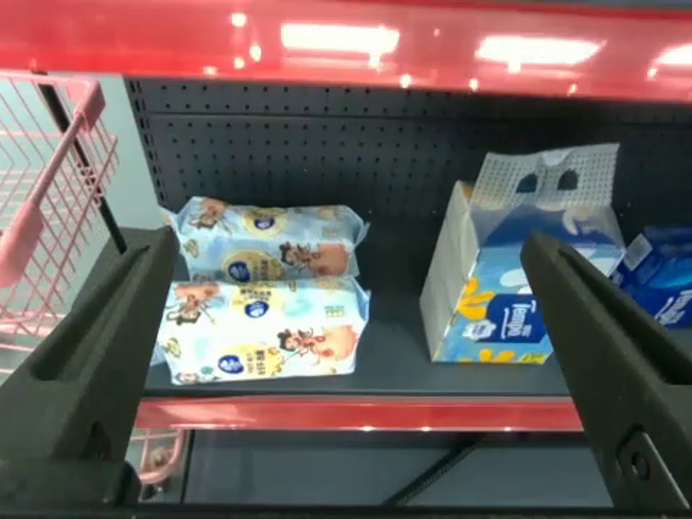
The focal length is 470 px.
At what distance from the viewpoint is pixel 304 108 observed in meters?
0.590

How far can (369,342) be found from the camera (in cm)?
58.3

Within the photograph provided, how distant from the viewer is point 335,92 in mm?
574

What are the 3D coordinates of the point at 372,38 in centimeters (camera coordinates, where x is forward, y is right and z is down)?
(21.8, 1.2, -10.2)

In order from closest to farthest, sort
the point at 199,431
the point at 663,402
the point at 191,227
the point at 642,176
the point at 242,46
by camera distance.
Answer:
the point at 663,402 < the point at 242,46 < the point at 191,227 < the point at 642,176 < the point at 199,431

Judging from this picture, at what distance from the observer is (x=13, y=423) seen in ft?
0.217

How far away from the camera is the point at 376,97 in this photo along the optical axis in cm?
58.1

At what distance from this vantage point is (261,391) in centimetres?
52.3

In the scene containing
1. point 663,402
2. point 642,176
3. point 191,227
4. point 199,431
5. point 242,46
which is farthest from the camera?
point 199,431

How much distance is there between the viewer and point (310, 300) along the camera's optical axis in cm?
48.5

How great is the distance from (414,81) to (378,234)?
0.483m

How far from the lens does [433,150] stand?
64.1 centimetres

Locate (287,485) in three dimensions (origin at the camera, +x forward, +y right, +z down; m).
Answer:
(0.848, -0.107, 0.410)

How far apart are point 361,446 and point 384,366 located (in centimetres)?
41.1

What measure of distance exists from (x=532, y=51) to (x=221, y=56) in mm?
145

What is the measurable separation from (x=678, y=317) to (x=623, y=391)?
0.640 metres

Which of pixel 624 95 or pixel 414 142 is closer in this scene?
pixel 624 95

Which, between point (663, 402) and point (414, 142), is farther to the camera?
point (414, 142)

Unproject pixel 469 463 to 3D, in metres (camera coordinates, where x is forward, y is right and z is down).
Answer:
(0.903, 0.230, 0.384)

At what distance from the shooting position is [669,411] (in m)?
0.078

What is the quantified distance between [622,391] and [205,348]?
1.408 ft

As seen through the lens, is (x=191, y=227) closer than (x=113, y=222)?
Yes

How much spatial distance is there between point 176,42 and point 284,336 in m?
0.317
